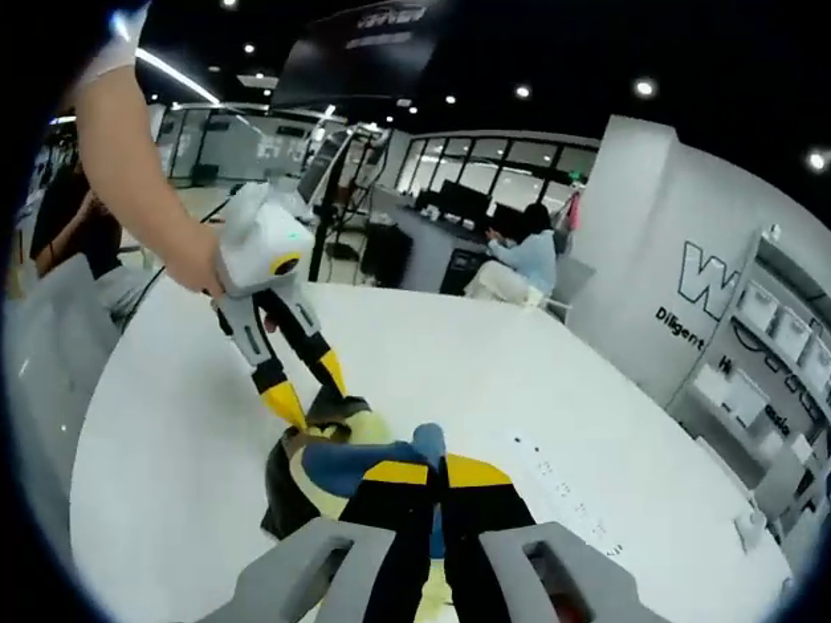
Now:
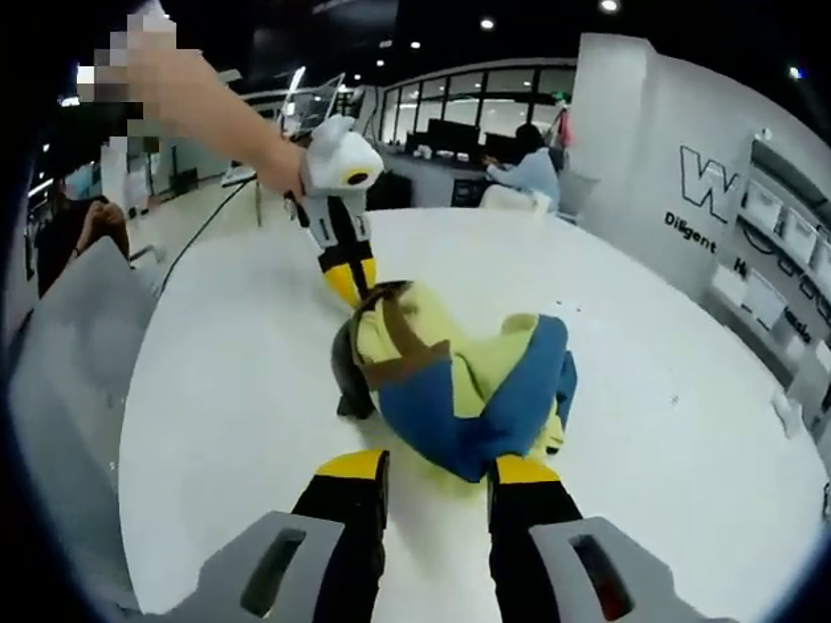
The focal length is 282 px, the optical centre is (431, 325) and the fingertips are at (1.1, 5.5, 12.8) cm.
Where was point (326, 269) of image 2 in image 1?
[262, 390]
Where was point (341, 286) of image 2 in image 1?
[280, 406]
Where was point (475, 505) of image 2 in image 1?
out of view
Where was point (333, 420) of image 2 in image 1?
[254, 531]
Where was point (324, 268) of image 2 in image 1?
[259, 388]
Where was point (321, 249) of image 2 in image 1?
[252, 367]
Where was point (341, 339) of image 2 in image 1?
[273, 461]
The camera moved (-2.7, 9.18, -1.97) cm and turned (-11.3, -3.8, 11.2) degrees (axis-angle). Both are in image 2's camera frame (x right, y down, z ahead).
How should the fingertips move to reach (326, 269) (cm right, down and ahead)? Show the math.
Same point in image 1: (262, 390)
Lens distortion: too large to triangulate
Depth by eye ≈ 27.9 cm
Right of the camera ≈ -11.1 cm
Down from the camera ≈ -5.9 cm
From the fingertips = (right, down, depth) − fingertips = (-11.1, -5.9, 27.9) − (1.1, 5.5, 12.8) = (-12.2, -11.4, 15.1) cm
Would the fingertips close on that exact spot? no
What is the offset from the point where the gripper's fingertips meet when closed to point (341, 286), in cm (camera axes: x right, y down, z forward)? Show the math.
Same point in image 1: (280, 406)
Lens distortion: too large to triangulate
Depth by eye ≈ 28.4 cm
Right of the camera ≈ -9.5 cm
Down from the camera ≈ -4.1 cm
From the fingertips = (right, down, depth) − fingertips = (-9.5, -4.1, 28.4) − (1.1, 5.5, 12.8) = (-10.6, -9.6, 15.6) cm
Would the fingertips close on that exact spot? no
